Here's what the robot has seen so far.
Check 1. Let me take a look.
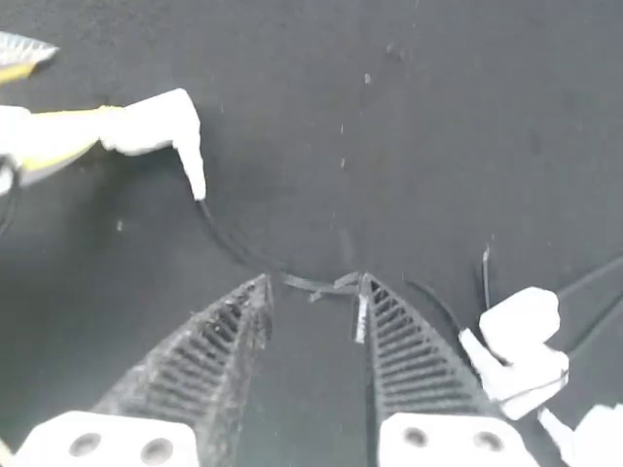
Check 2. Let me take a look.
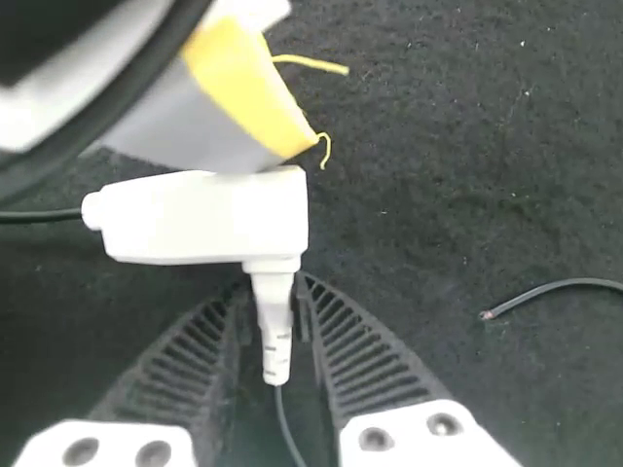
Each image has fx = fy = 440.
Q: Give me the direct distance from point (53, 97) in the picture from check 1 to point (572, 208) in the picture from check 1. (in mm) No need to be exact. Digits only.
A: 362
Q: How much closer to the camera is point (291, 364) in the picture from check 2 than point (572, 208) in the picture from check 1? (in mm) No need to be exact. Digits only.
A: 180
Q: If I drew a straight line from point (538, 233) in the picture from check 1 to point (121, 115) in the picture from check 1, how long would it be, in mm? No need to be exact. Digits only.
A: 292
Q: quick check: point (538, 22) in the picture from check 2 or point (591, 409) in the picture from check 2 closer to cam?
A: point (591, 409) in the picture from check 2
